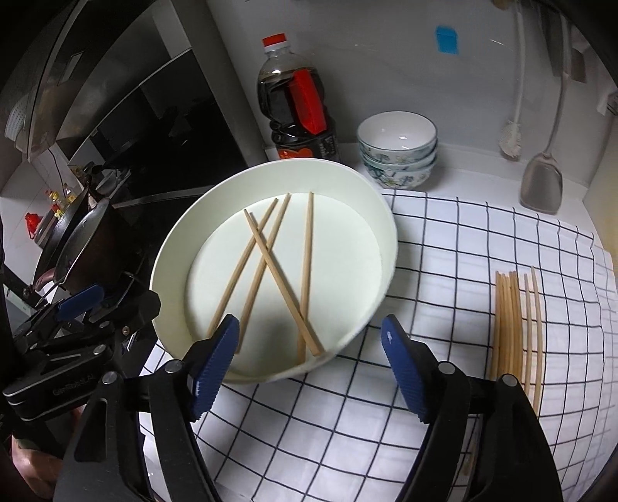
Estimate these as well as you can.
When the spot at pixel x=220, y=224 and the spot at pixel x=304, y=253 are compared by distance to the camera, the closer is the spot at pixel x=304, y=253.
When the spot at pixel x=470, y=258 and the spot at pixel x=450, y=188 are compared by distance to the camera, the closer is the spot at pixel x=470, y=258.
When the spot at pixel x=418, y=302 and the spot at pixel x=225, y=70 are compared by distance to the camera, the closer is the spot at pixel x=418, y=302.
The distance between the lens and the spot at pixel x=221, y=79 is 11.3 inches.
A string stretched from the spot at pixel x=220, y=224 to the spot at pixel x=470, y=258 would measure 14.3 inches.
